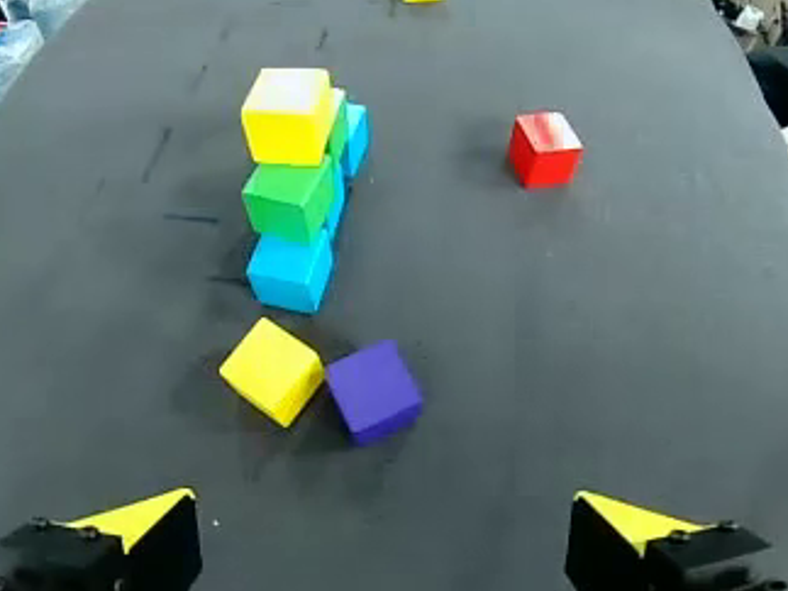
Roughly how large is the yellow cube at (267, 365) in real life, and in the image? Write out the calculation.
Real span ≈ 3.6 cm
Edges: (239, 344), (309, 397)
Span in pixels = √((309 − 239)² + (397 − 344)²) = 88 px
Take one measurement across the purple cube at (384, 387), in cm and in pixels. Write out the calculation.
Real span ≈ 3.1 cm
Edges: (339, 410), (409, 375)
Span in pixels = √((409 − 339)² + (410 − 375)²) = 78 px
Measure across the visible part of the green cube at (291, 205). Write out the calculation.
Real span ≈ 3.2 cm
Edges: (286, 167), (297, 240)
Span in pixels = √((297 − 286)² + (240 − 167)²) = 74 px
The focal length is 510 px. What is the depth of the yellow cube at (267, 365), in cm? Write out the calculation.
Depth = focal length × real span / span in pixels = 510 × 3.6 / 88 = 20.9 cm
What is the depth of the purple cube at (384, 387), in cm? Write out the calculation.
Depth = focal length × real span / span in pixels = 510 × 3.1 / 78 = 20.3 cm
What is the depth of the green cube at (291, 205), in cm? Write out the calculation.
Depth = focal length × real span / span in pixels = 510 × 3.2 / 74 = 22.1 cm
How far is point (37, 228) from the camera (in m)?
0.276
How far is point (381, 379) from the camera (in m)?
0.201
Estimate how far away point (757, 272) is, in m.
0.256
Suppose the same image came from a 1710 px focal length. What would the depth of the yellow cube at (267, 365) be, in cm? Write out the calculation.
Depth = focal length × real span / span in pixels = 1710 × 3.6 / 88 = 70.0 cm
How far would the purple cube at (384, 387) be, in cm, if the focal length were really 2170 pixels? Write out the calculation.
Depth = focal length × real span / span in pixels = 2170 × 3.1 / 78 = 86.2 cm
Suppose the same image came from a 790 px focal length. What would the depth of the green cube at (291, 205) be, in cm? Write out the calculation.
Depth = focal length × real span / span in pixels = 790 × 3.2 / 74 = 34.2 cm
